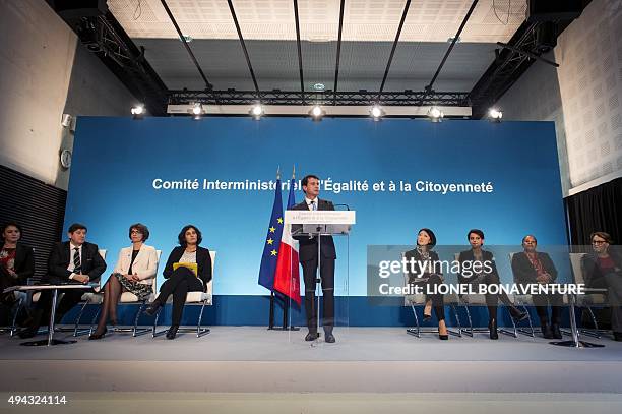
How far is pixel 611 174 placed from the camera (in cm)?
544

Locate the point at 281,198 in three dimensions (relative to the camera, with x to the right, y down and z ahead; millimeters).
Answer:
(-395, -107, 5293)

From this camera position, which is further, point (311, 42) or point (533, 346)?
point (311, 42)

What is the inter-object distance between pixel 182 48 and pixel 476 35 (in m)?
5.34

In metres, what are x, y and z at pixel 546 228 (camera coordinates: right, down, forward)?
(3.50, 0.32, 5.98)

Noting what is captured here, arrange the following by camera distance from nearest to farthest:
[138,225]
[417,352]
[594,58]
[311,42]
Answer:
[417,352], [138,225], [594,58], [311,42]

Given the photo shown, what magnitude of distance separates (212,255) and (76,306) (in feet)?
7.31

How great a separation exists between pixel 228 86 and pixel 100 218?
423 cm

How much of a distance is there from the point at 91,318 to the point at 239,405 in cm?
385

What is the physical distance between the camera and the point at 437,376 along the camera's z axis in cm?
275

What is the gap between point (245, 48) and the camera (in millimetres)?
7324

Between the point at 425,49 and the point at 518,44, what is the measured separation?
5.24ft

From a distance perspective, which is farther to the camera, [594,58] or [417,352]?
[594,58]

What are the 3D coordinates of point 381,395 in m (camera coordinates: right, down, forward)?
(0.47, 1.25, 2.67)

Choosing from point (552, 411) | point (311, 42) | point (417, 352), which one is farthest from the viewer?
point (311, 42)

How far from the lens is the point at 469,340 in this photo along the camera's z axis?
410 cm

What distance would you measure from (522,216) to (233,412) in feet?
17.4

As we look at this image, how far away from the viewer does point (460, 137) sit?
6.35m

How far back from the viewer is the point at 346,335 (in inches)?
173

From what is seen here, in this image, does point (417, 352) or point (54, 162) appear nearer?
point (417, 352)

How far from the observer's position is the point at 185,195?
6098mm

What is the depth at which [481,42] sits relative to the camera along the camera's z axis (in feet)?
23.7

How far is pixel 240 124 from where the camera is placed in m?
6.38
